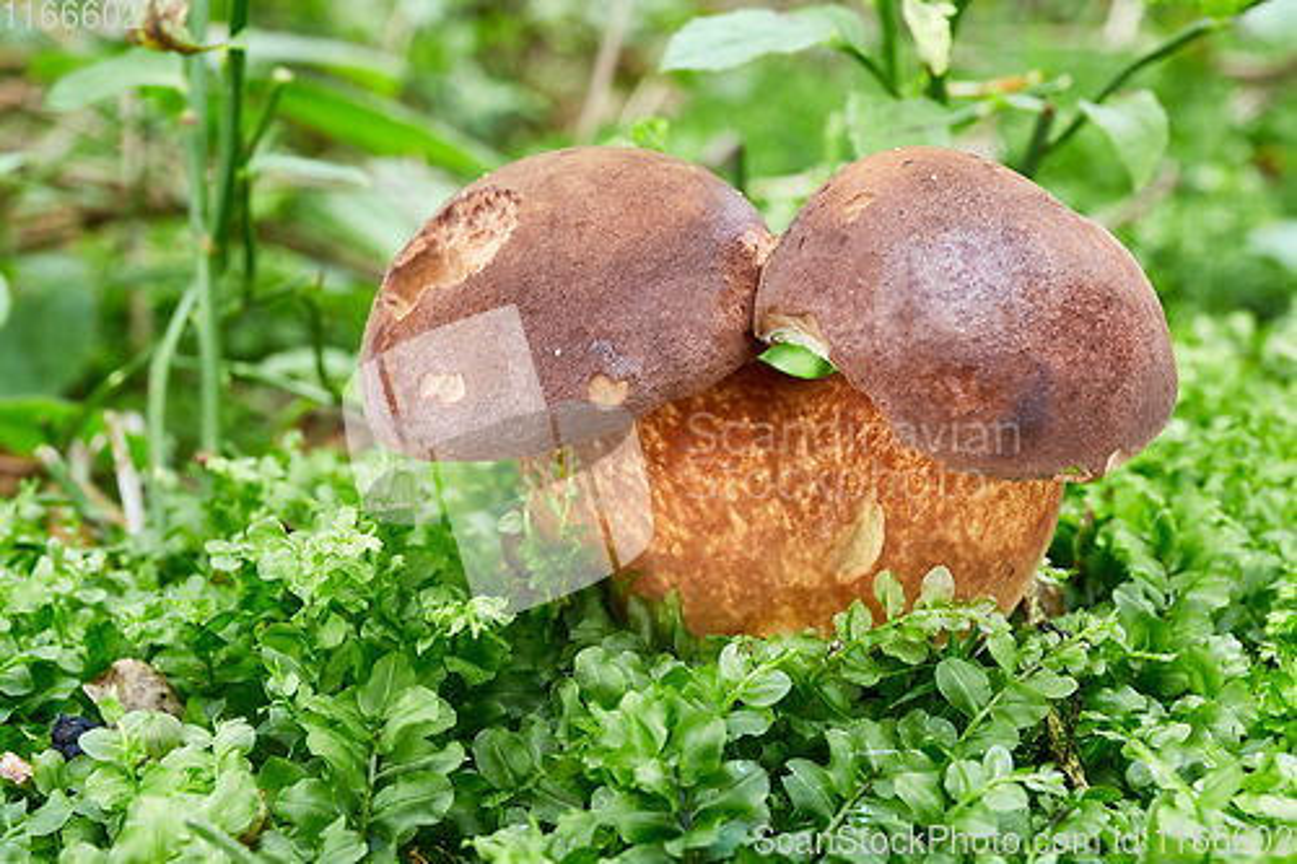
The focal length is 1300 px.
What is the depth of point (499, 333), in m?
0.19
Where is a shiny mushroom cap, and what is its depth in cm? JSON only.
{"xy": [976, 315], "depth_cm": 17.7}
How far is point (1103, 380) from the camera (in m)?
0.18
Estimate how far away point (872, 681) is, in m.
0.20
